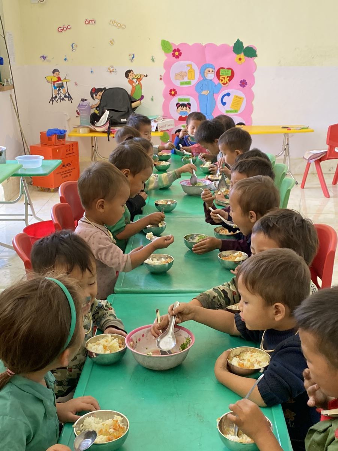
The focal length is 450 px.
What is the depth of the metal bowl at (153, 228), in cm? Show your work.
Edge pixels: (143, 231), (166, 225)
Actual size ≈ 12.8 cm
Apparent size = sqrt((166 - 143)^2 + (231 - 225)^2) = 24 px
Distance = focal length * actual size / apparent size = 450 * 12.8 / 24 = 240.0 cm
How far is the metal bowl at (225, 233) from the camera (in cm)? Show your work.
Edge pixels: (213, 230), (239, 236)
Actual size ≈ 13.8 cm
Apparent size = sqrt((239 - 213)^2 + (236 - 230)^2) = 27 px
Distance = focal length * actual size / apparent size = 450 * 13.8 / 27 = 230.0 cm
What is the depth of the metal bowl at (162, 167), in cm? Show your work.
Edge pixels: (154, 164), (170, 164)
Actual size ≈ 14.0 cm
Apparent size = 170 - 154 = 16 px
Distance = focal length * actual size / apparent size = 450 * 14.0 / 16 = 393.8 cm
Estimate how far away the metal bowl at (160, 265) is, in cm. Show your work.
Edge pixels: (143, 263), (173, 263)
Actual size ≈ 12.3 cm
Apparent size = 173 - 143 = 30 px
Distance = focal length * actual size / apparent size = 450 * 12.3 / 30 = 184.5 cm
